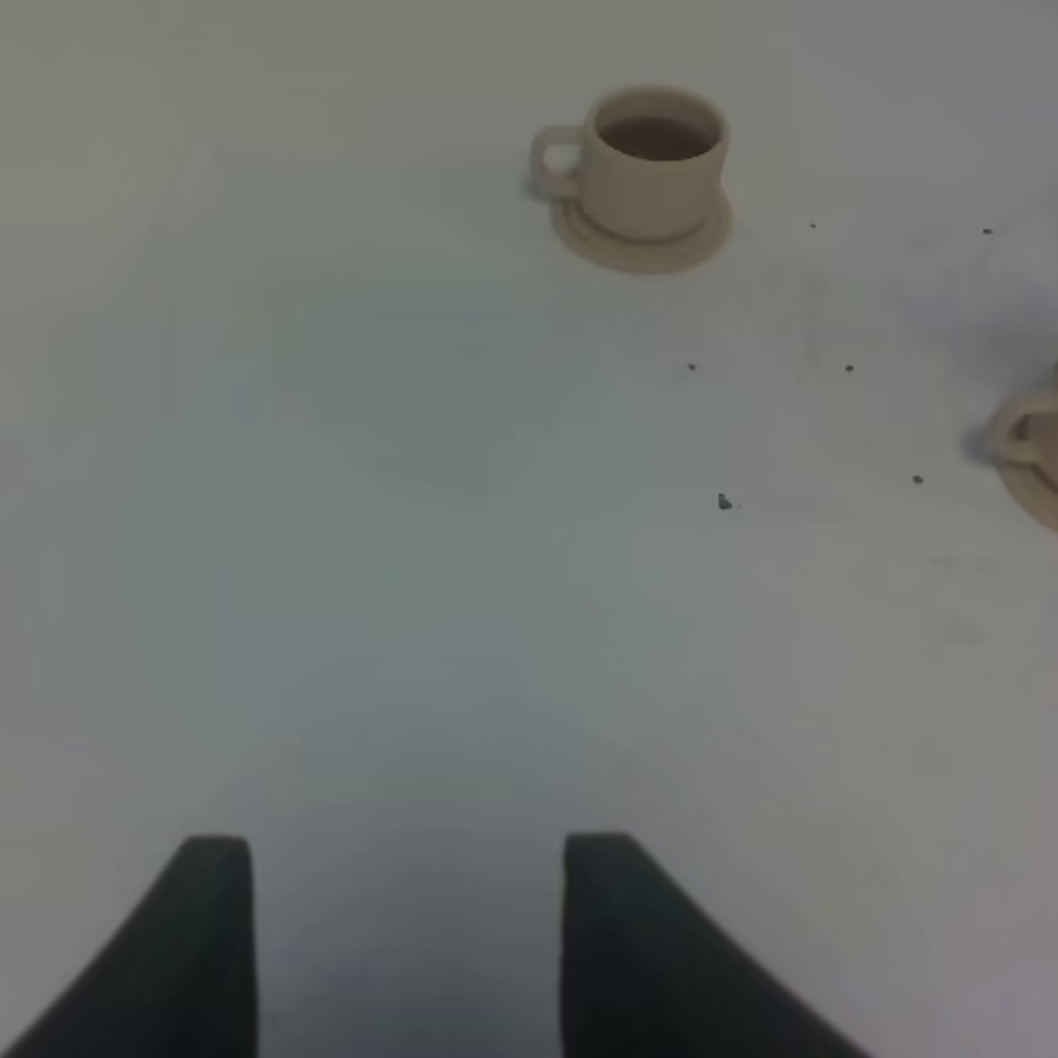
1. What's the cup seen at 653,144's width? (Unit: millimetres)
58 mm
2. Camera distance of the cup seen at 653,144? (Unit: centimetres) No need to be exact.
55 cm
